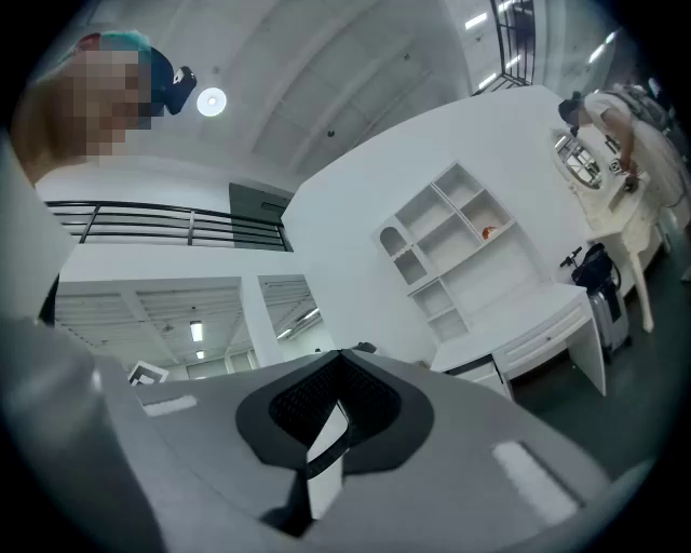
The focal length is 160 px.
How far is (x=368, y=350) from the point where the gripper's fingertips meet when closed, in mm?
1492

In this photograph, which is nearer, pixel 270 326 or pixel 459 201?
pixel 459 201

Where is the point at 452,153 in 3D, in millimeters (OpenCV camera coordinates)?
(995, -1089, 1118)

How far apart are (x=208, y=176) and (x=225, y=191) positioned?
23.75 inches

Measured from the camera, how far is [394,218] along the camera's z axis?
129.9 centimetres

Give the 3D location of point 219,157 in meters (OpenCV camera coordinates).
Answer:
(-2.913, -2.748, 2.800)

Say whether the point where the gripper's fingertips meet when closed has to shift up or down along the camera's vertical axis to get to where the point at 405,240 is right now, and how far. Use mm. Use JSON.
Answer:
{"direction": "up", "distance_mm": 320}

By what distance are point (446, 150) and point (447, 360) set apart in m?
1.74

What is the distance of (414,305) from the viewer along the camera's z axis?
4.046 feet

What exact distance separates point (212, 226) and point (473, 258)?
10.957ft

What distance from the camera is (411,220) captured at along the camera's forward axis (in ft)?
4.67

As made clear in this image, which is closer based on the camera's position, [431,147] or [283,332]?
[431,147]

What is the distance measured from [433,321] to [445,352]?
0.36 metres

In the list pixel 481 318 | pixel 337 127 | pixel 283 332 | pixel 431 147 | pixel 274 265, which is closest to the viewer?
pixel 481 318

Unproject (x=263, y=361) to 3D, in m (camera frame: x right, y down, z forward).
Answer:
(-0.830, 0.918, 1.491)

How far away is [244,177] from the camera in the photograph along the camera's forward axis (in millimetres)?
3043

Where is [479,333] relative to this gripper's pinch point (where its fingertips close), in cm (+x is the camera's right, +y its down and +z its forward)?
(93.8, 35.4, 77.9)

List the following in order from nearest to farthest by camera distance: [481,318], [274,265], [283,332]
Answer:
[481,318] < [274,265] < [283,332]

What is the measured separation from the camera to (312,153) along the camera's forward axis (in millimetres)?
4075

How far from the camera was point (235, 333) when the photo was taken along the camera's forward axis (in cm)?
376.2

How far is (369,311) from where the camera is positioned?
1778 mm

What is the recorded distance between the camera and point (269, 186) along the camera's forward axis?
3.52 meters

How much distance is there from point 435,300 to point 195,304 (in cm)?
334.7

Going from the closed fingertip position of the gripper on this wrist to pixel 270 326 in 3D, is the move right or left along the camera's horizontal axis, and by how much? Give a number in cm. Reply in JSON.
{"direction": "left", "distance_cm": 82.6}

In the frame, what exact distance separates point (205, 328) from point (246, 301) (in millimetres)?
2448

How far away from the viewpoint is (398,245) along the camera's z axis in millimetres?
1294

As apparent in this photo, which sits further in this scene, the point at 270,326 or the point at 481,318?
the point at 270,326
